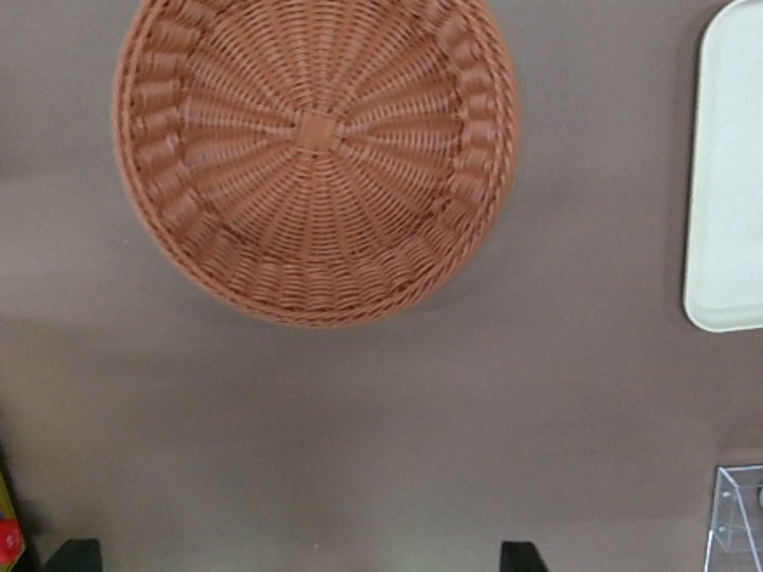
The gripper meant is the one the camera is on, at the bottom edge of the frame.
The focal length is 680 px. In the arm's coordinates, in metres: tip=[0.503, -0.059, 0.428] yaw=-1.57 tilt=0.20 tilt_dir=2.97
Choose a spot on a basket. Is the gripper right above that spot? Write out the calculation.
Basket: at (317, 117)
Spot straight below the gripper: (355, 218)
Error right in the image ≈ -0.028 m
Error up in the image ≈ 0.078 m
Image right, in the arm's axes = (cos(yaw), sin(yaw)) = (cos(-1.57), sin(-1.57)) = (0.001, -1.000)
Image up, in the arm's axes = (-sin(yaw), cos(yaw)) = (1.000, 0.001)
Move = error right × image right + error up × image up = -0.028 × (0.001, -1.000) + 0.078 × (1.000, 0.001) = (0.078, 0.028) m
New position = tip + move = (0.503, -0.059) + (0.078, 0.028) = (0.581, -0.031) m
Length of the move = √(0.078² + 0.028²) = 0.083 m
Lined up (within 0.02 m)? 0.083 ≥ 0.02, so no
